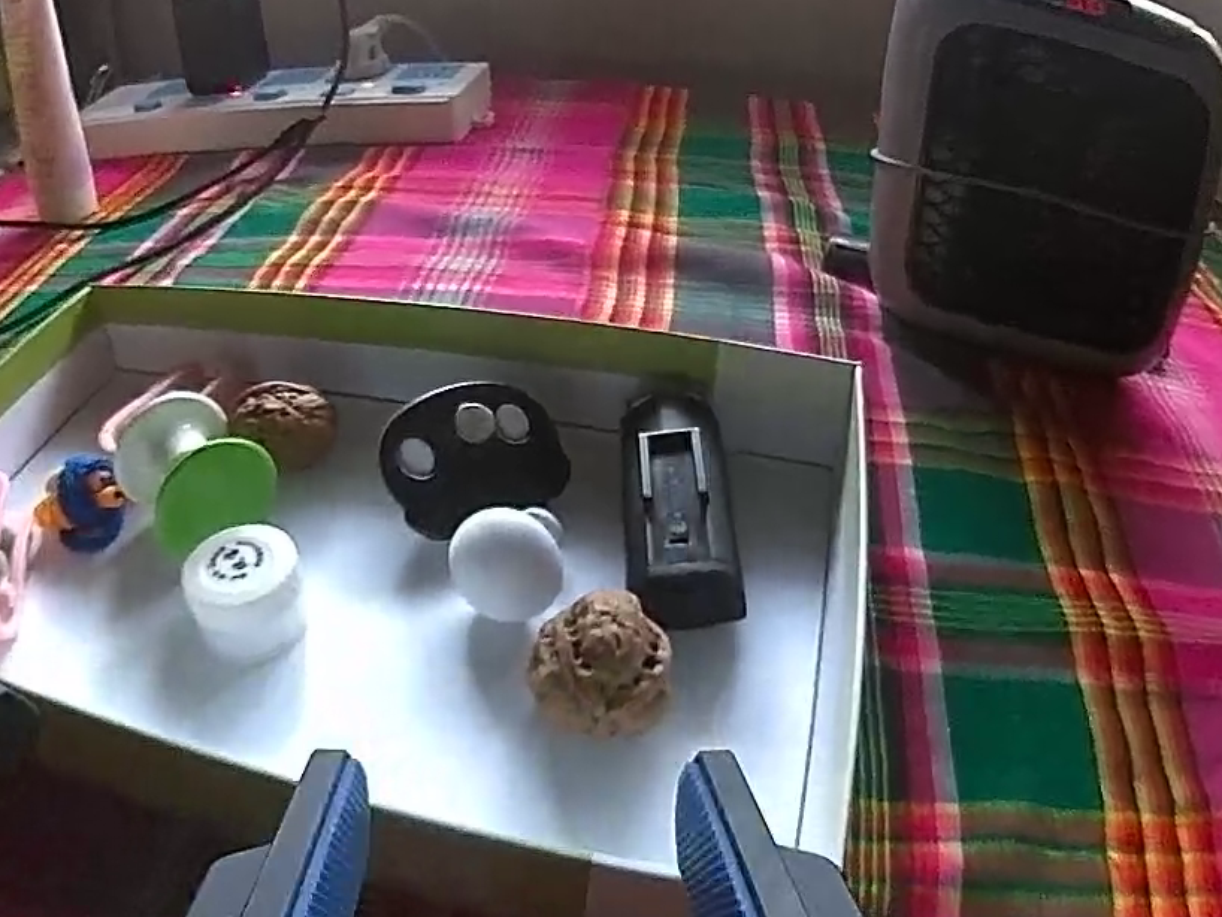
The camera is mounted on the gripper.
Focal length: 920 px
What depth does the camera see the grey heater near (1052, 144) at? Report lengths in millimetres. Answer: It's roughly 224 millimetres from the lens.
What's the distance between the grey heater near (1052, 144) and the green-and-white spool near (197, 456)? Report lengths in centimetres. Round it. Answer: Estimated: 26 centimetres.
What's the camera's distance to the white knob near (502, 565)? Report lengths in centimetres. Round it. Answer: It's 20 centimetres away.
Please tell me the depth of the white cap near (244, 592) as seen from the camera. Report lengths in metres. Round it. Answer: I'd estimate 0.19 metres.
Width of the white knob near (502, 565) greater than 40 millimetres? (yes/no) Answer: no
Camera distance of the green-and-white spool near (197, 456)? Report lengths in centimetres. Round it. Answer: Roughly 20 centimetres from the viewpoint.
